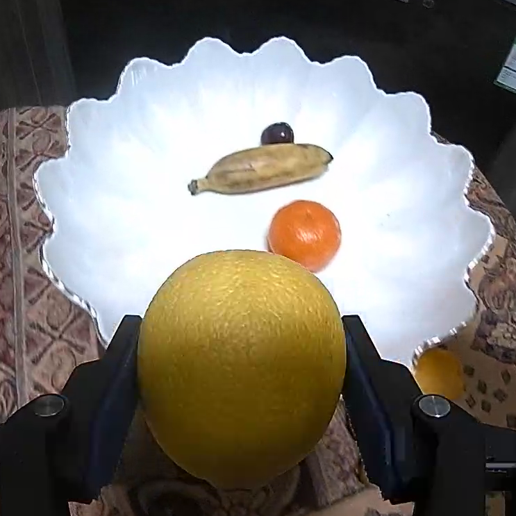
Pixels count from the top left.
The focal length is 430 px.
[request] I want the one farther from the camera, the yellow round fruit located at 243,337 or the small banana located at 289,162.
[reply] The small banana.
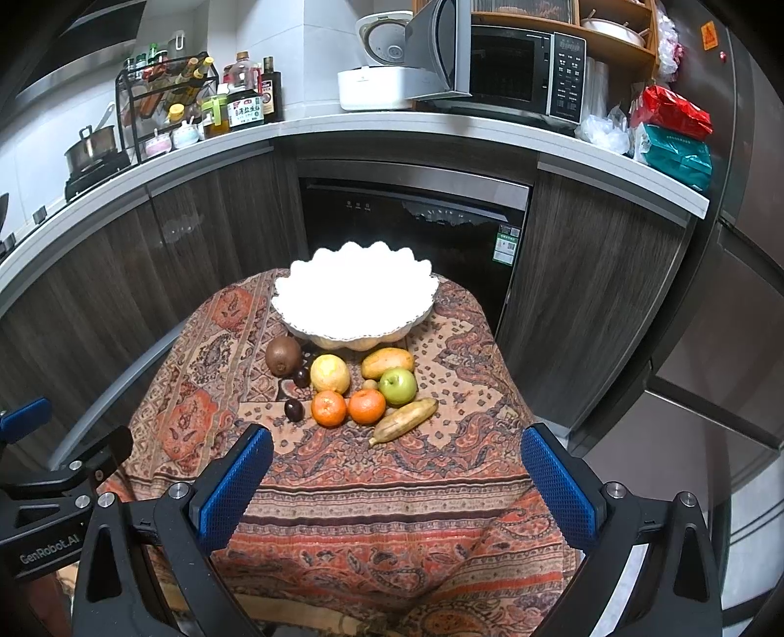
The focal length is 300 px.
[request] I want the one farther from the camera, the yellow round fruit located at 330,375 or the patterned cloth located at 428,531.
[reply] The yellow round fruit.
